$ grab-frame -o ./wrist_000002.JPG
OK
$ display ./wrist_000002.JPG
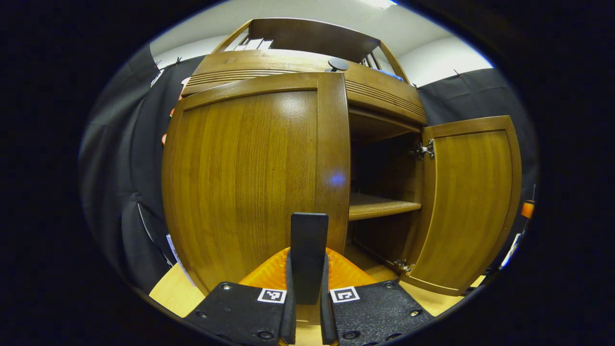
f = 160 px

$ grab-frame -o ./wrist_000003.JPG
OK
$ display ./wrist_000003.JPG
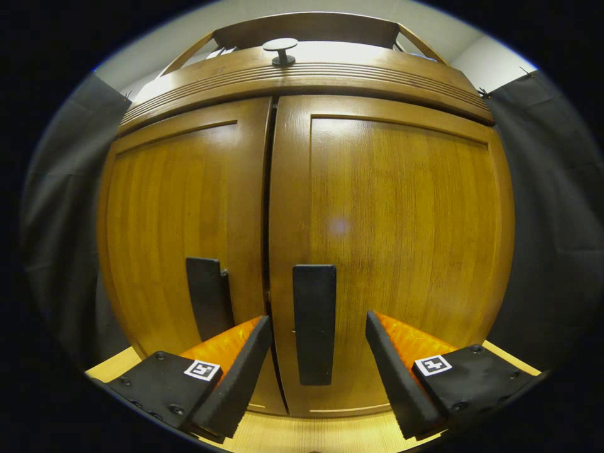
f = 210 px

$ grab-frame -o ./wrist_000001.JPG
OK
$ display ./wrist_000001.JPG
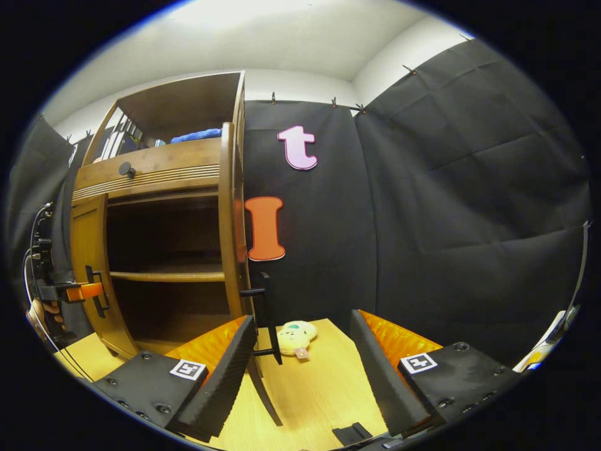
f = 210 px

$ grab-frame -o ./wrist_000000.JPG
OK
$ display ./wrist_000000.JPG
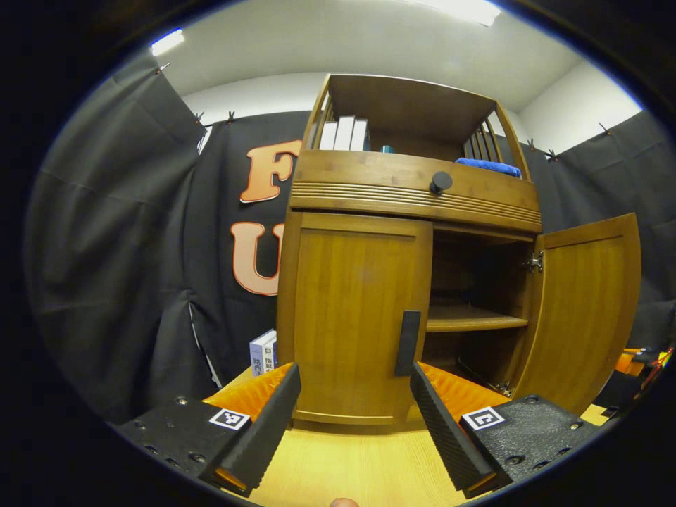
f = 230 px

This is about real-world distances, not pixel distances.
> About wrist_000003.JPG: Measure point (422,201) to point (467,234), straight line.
6.4 cm
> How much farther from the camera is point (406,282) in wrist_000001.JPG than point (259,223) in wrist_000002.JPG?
58.1 cm
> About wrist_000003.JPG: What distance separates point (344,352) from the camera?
16.2 cm
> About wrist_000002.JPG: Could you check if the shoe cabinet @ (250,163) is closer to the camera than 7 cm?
no
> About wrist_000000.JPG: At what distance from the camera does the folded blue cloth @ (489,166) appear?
41.9 cm
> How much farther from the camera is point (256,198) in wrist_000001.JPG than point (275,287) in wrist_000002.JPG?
72.4 cm
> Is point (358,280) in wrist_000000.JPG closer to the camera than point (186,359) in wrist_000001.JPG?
no
